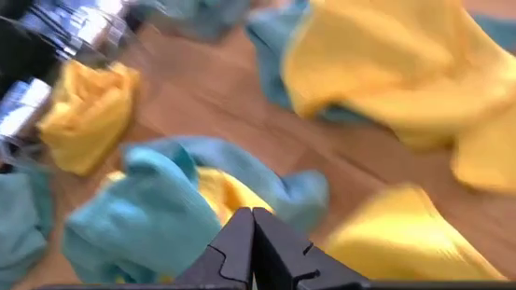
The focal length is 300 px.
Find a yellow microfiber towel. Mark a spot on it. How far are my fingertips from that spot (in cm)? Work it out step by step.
Where the fingertips would meet: at (255, 219), depth ~ 10.9 cm
Yellow microfiber towel: at (82, 126), depth ~ 43.6 cm
Forward = object depth - fingertip depth = 43.6 - 10.9 = 32.7 cm
Right of the fingertips ~ -21.8 cm
Down from the fingertips ~ -7.9 cm
Straight-line distance = sqrt(forward**2 + right**2 + down**2) = sqrt(32.7**2 + (-21.8)**2 + (-7.9)**2) = 40.1 cm
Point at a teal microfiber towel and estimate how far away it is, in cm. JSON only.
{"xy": [9, 214], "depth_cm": 44.4}
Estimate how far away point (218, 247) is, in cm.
7.4
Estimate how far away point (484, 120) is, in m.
0.211
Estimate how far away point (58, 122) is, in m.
0.427
